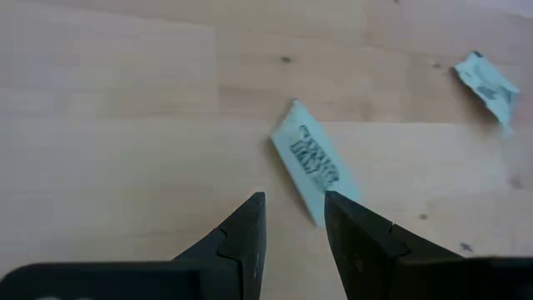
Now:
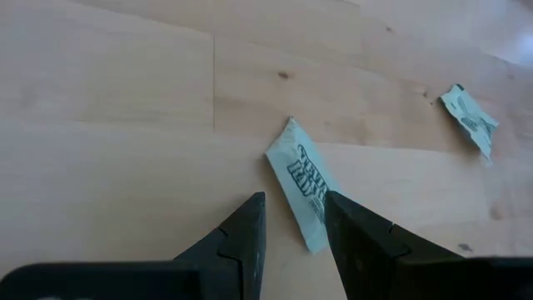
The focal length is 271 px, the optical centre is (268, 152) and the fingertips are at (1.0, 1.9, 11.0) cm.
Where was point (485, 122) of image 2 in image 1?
[505, 89]
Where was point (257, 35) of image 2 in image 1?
[258, 23]
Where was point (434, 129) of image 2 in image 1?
[448, 101]
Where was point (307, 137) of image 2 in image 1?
[311, 117]
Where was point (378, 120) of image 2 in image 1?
[384, 96]
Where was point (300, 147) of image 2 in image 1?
[303, 127]
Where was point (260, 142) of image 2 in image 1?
[265, 125]
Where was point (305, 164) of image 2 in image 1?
[309, 143]
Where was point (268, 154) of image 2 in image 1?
[273, 137]
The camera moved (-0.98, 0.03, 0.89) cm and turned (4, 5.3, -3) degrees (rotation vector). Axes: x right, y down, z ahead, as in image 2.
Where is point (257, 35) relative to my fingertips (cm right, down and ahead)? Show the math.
Match in image 1: (258, 23)
Lens distortion: small
With the camera's turn undone = (258, 23) rotated by (-4, -5.3, 3) degrees = (240, 44)
Parallax in x = 240 - 257 = -17 px
Pixels from centre = 240 - 268 = -28 px
Depth = (focal length × move right - pixels from centre × move ahead) / parallax = (271 × (-0.98) - (-28) × 0.89) / (-17) = (-265.58 - (-24.92)) / (-17) = -240.66 / (-17) = 14.2 cm
Right of the camera = (x - centre x) × depth / focal length = (257 - 268) × 14.2 / 271 = -0.6 cm
Down from the camera = (y - centre y) × depth / focal length = (35 - 152) × 14.2 / 271 = -6.1 cm
From the fingertips = (right, down, depth) - fingertips = (-0.6, -6.1, 14.2) - (1.0, 1.9, 11.0) = (-1.6, -8.0, 3.2) cm
Between the fingers? no
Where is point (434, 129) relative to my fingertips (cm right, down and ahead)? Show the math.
Match in image 1: (448, 101)
Lens distortion: small
With the camera's turn undone = (448, 101) rotated by (-4, -5.3, 3) degrees = (414, 131)
Parallax in x = 414 - 434 = -20 px
Pixels from centre = 414 - 268 = 146 px
Depth = (focal length × move right - pixels from centre × move ahead) / parallax = (271 × (-0.98) - 146 × 0.89) / (-20) = (-265.58 - 129.94) / (-20) = -395.52 / (-20) = 19.8 cm
Right of the camera = (x - centre x) × depth / focal length = (434 - 268) × 19.8 / 271 = 12.1 cm
Down from the camera = (y - centre y) × depth / focal length = (129 - 152) × 19.8 / 271 = -1.7 cm
From the fingertips = (right, down, depth) - fingertips = (12.1, -1.7, 19.8) - (1.0, 1.9, 11.0) = (11.1, -3.6, 8.8) cm
Between the fingers? no
